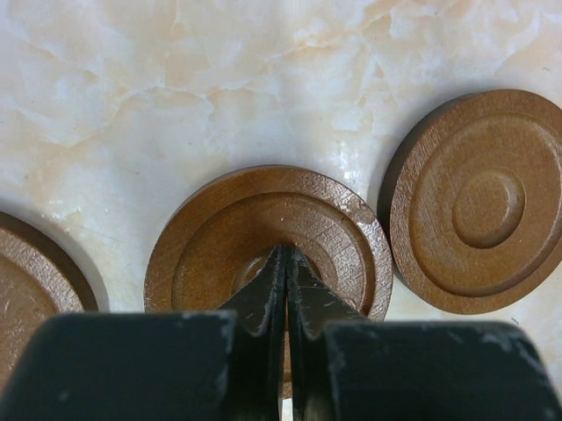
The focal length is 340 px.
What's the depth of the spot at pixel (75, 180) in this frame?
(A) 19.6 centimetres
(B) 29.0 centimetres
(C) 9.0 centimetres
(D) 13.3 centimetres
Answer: (D) 13.3 centimetres
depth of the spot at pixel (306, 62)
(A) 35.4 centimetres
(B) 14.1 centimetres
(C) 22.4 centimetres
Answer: (B) 14.1 centimetres
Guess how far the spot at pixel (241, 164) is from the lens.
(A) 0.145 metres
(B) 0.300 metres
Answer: (A) 0.145 metres
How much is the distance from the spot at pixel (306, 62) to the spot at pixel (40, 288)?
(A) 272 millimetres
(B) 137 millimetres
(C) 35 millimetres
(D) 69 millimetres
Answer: (B) 137 millimetres
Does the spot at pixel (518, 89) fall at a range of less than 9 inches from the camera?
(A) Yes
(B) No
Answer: (A) Yes
